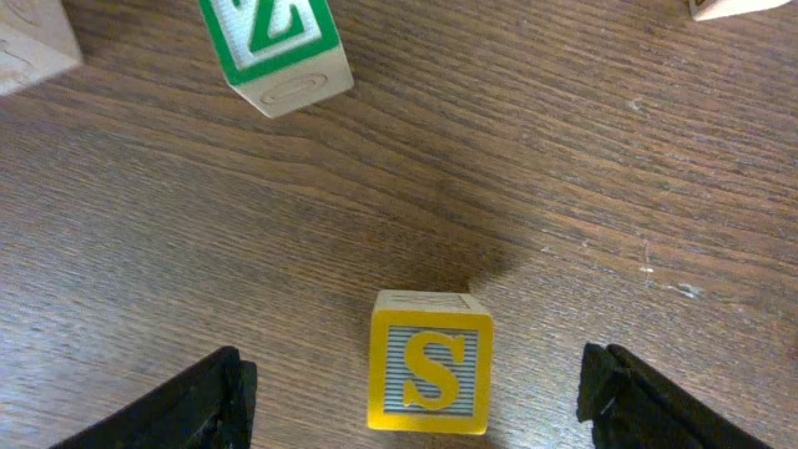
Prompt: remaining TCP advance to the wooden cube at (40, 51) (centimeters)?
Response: 5.8 cm

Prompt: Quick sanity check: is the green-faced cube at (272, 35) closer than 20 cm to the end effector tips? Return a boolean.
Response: true

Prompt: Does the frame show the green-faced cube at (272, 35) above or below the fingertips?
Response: above

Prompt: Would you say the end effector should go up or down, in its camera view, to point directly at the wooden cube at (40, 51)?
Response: up

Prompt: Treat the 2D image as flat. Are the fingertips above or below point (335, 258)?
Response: below

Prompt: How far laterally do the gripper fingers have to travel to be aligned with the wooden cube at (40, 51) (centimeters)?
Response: left: 10.7 cm

